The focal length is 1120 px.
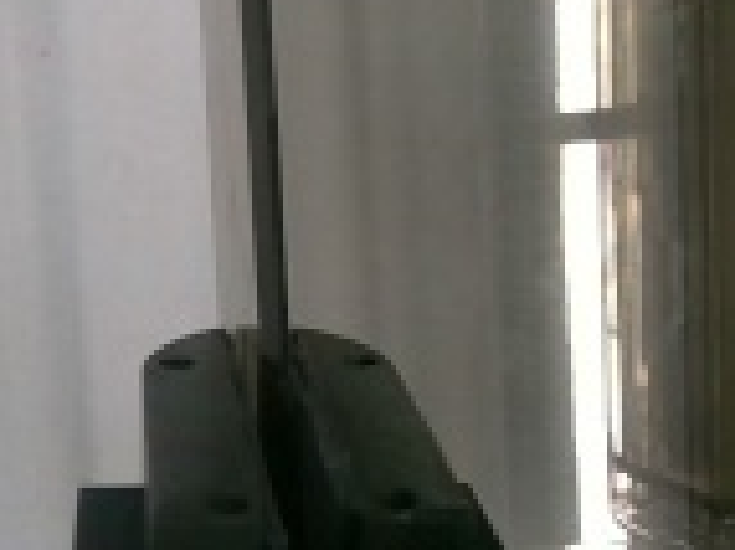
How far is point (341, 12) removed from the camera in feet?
0.503

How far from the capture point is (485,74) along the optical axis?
0.522 ft

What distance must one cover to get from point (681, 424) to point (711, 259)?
0.078 feet

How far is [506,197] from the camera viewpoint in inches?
6.32

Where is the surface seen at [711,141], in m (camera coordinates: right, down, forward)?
(0.047, -0.018, 0.168)

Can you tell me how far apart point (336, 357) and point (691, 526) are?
87 millimetres

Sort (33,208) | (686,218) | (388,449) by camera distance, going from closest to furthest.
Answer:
(388,449), (33,208), (686,218)

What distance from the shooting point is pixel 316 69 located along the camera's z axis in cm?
15.3

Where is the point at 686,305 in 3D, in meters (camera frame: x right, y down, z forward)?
(0.044, 0.005, 0.168)

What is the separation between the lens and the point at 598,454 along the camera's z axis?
0.166m

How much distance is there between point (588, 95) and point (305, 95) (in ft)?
0.129

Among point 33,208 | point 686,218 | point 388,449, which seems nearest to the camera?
point 388,449

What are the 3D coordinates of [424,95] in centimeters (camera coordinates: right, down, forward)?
(0.7, -2.4, 15.7)

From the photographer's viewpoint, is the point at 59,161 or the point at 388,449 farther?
the point at 59,161

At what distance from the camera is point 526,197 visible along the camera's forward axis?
0.529 ft

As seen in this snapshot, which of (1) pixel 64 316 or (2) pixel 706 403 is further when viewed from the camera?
(2) pixel 706 403

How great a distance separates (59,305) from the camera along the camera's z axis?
145mm

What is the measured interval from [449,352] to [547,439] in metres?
0.019

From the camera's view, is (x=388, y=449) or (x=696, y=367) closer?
(x=388, y=449)

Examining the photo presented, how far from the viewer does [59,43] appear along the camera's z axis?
0.471 ft

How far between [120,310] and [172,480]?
7.0 centimetres

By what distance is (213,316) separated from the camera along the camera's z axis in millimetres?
150
